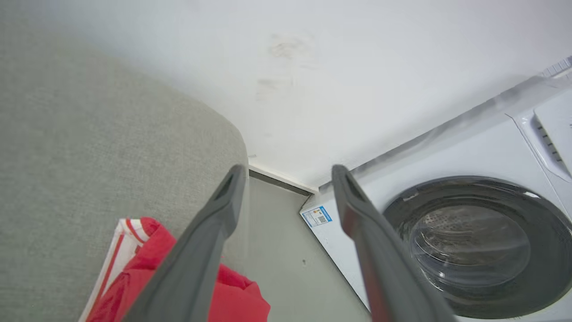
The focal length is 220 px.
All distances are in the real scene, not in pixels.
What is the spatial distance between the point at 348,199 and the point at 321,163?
742mm

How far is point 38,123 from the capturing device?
0.599 ft

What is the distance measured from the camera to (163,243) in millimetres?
191

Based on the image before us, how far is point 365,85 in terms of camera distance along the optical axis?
0.549m

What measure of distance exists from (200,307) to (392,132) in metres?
0.724

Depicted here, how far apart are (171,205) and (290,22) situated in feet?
1.271

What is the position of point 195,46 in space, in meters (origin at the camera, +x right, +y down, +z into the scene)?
(-0.183, -0.232, 0.445)

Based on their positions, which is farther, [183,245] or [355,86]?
[355,86]

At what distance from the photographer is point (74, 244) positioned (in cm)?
16.9

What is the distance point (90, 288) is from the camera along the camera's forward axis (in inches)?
6.52

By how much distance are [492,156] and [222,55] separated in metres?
0.635

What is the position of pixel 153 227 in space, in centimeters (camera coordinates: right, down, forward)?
(-12.3, 6.4, 20.4)

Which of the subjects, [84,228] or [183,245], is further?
[84,228]

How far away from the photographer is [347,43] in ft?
1.504

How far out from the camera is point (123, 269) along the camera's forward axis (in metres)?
0.168

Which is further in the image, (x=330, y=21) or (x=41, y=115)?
(x=330, y=21)

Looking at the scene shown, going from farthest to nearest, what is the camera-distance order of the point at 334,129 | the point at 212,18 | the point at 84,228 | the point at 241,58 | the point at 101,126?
the point at 334,129 → the point at 241,58 → the point at 212,18 → the point at 101,126 → the point at 84,228

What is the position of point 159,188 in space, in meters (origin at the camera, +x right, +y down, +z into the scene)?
(-0.136, 0.031, 0.237)

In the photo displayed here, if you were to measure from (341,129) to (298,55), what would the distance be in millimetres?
283

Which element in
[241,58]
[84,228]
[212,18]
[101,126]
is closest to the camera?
[84,228]

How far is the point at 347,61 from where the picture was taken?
49.3 centimetres

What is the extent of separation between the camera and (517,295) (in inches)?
20.57

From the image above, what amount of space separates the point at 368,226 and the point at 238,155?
0.983ft
